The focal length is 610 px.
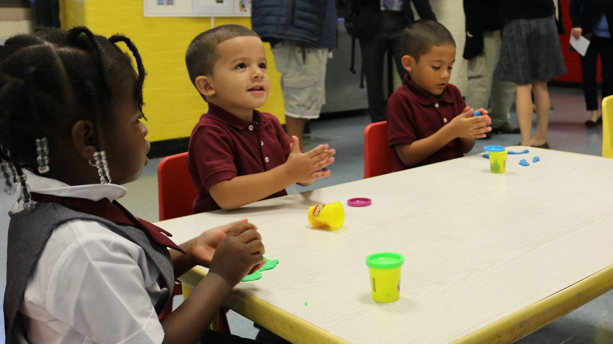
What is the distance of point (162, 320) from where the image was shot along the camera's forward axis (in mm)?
934

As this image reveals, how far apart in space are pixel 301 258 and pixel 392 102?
1324 mm

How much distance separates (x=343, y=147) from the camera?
534 centimetres

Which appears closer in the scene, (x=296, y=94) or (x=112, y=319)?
(x=112, y=319)

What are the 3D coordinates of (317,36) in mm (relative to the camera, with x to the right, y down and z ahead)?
(79, -939, 4197)

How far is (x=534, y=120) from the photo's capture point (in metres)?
6.46

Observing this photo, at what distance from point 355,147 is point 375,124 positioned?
3.02 m

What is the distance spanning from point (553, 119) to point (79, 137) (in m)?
6.55

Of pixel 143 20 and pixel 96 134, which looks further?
pixel 143 20

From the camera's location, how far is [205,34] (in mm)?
1856

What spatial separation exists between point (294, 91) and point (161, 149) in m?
1.35

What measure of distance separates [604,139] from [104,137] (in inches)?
92.7

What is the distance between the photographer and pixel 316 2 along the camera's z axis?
4092 mm

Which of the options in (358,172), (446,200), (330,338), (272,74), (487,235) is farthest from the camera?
(272,74)

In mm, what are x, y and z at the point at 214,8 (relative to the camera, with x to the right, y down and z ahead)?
(-760, -1360, 5046)

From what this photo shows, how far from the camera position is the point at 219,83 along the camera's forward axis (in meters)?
1.81

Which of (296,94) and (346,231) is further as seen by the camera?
(296,94)

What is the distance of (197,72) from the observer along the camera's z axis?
188cm

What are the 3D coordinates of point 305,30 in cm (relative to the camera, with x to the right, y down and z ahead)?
(-1, -96, 410)

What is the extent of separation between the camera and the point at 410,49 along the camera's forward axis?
2536mm

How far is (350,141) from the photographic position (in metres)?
5.57

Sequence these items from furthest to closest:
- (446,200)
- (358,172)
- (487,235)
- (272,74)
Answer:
(272,74) → (358,172) → (446,200) → (487,235)

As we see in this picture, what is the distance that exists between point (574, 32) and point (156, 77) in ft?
12.6
